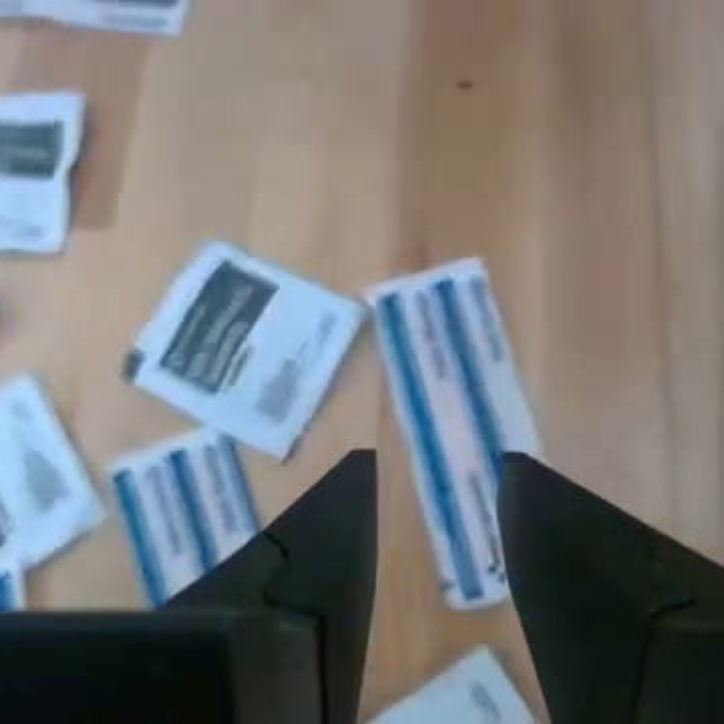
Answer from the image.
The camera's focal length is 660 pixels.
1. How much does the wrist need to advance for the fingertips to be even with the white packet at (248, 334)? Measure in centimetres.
8.4 centimetres
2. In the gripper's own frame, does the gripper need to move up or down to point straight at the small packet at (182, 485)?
down
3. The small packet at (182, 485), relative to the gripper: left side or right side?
left
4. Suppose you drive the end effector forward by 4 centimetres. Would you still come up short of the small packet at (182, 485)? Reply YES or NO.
YES
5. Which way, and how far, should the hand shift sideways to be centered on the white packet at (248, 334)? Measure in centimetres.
left 4.8 centimetres
